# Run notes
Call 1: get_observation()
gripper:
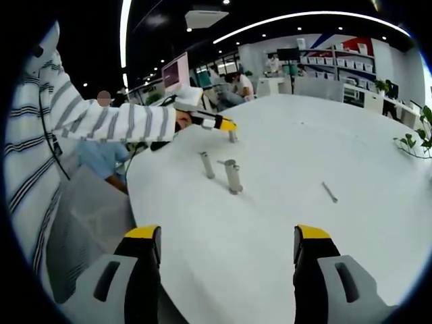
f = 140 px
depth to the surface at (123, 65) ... 289 cm
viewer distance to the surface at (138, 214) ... 26 cm
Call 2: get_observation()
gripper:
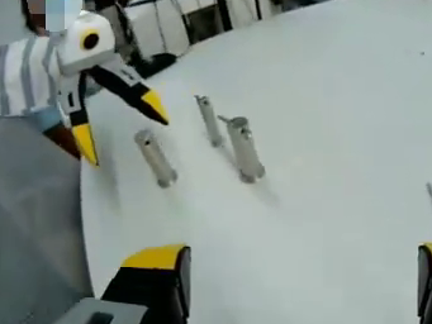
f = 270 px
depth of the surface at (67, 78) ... 29 cm
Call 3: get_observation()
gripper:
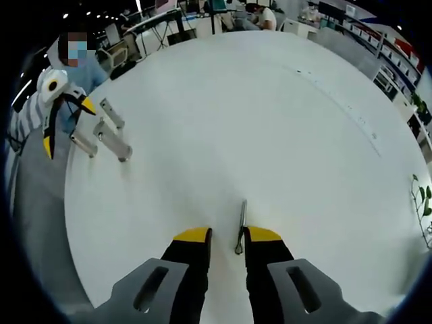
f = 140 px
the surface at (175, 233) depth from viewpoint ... 13 cm
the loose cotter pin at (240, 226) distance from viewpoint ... 12 cm
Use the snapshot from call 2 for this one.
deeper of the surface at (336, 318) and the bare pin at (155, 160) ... the bare pin at (155, 160)
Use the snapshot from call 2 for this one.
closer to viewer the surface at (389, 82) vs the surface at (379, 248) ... the surface at (379, 248)
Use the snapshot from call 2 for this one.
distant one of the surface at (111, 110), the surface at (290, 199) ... the surface at (111, 110)
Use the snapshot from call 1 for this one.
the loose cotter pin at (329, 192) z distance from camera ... 20 cm
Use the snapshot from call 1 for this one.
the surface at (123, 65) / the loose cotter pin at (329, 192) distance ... 540 cm
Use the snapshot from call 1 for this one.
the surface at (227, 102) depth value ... 228 cm
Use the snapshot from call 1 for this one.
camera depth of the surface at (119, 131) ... 29 cm
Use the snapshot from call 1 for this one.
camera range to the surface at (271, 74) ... 397 cm
